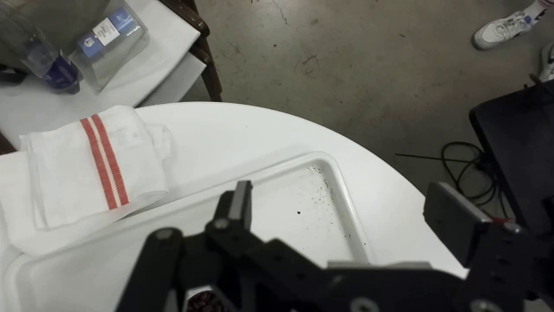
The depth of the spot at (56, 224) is 38.5 centimeters.
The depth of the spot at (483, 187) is 139.5 centimeters.
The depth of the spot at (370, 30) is 154.2 centimeters.
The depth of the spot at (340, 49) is 150.2 centimeters.
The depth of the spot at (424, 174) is 139.3 centimeters.
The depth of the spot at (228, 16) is 149.8 centimeters.
